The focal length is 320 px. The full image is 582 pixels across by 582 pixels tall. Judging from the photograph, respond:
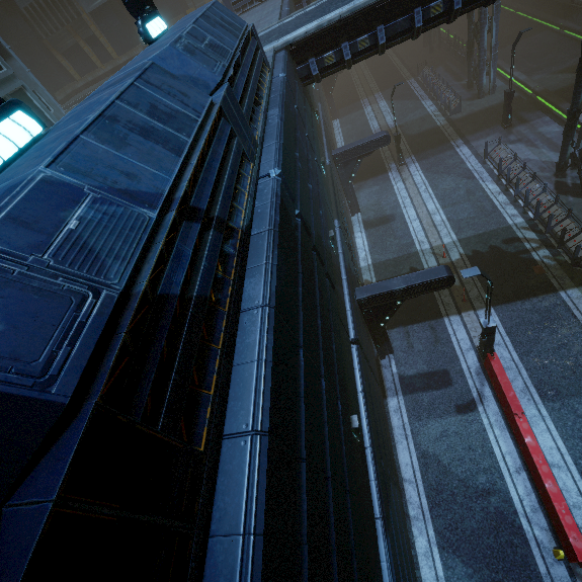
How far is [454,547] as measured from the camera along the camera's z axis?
10378 mm

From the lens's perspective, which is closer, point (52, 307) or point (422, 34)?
point (52, 307)

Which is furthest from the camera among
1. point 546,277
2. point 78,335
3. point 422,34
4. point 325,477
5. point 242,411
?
point 422,34

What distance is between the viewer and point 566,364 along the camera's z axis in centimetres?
1246

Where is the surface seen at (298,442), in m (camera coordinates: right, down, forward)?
(0.09, 1.74, 3.64)

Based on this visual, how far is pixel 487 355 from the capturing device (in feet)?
42.9

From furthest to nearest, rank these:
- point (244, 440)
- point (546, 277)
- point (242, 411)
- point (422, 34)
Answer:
1. point (422, 34)
2. point (546, 277)
3. point (242, 411)
4. point (244, 440)

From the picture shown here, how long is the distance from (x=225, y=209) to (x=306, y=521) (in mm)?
3782

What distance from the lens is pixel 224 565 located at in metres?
2.29

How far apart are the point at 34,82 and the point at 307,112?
61.2ft

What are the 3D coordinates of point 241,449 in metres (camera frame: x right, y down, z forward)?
(-0.43, 1.40, 2.82)

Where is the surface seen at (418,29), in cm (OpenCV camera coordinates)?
(476, -967, 1224)

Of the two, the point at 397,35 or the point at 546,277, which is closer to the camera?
the point at 397,35

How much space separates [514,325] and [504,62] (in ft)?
97.6

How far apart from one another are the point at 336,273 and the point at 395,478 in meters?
6.83

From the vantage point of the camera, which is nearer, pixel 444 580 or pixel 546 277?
pixel 444 580

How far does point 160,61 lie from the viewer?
5503 mm

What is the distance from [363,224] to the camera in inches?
903

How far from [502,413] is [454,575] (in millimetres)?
5814

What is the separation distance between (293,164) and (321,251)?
2091 millimetres

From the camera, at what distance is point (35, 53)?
32.4 meters

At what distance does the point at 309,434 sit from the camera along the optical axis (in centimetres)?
387

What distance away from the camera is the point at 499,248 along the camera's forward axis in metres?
17.2
